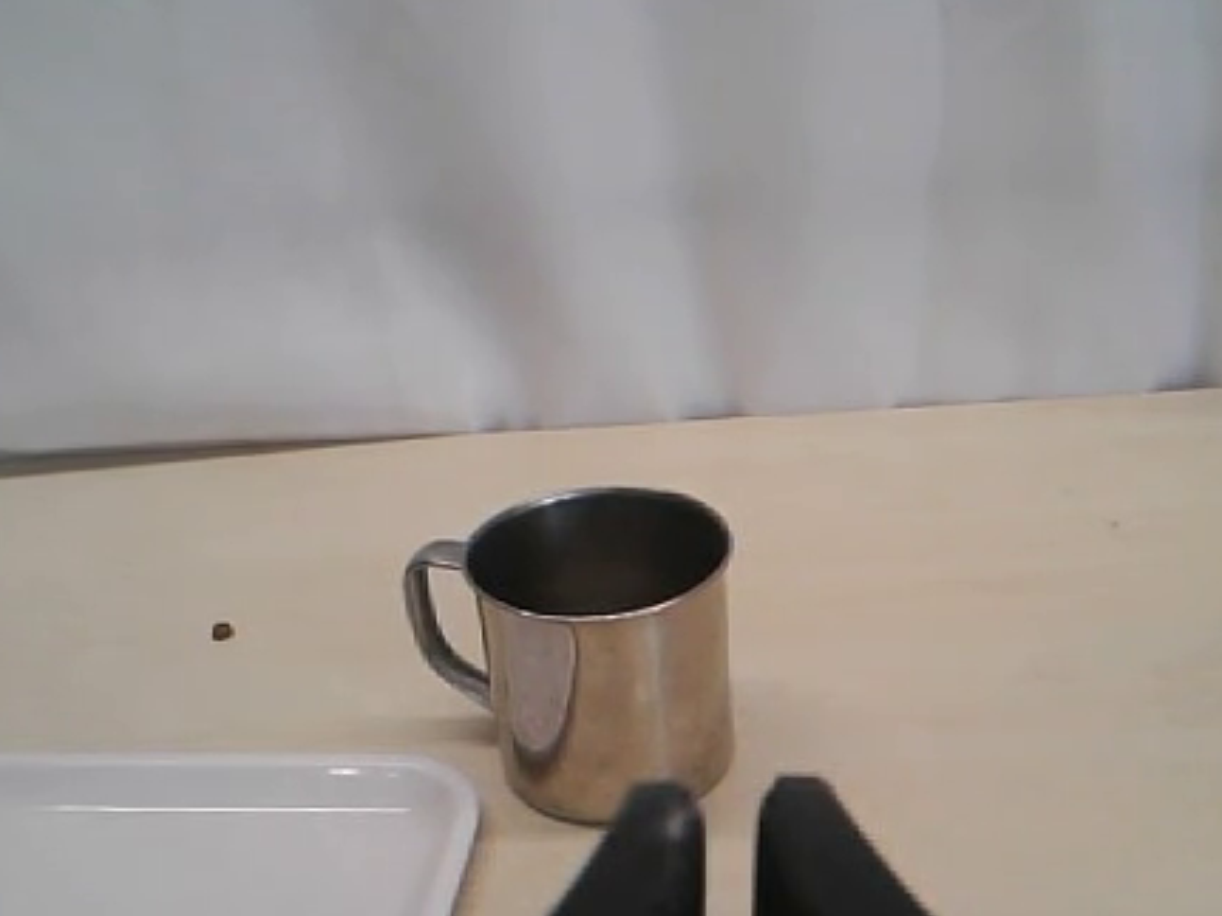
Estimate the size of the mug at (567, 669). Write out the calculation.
Real size ≈ 10.5 cm
Endpoints: (567, 492), (567, 818)
Size in pixels = 818 - 492 = 326 px
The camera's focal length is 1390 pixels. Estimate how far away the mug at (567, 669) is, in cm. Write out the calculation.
Distance from the camera = focal length × real size / size in pixels = 1390 × 10.5 / 326 = 44.8 cm
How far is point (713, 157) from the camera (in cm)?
62.9
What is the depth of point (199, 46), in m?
0.594
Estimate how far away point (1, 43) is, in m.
0.589
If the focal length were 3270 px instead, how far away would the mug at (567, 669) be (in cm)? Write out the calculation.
Distance from the camera = focal length × real size / size in pixels = 3270 × 10.5 / 326 = 105.3 cm
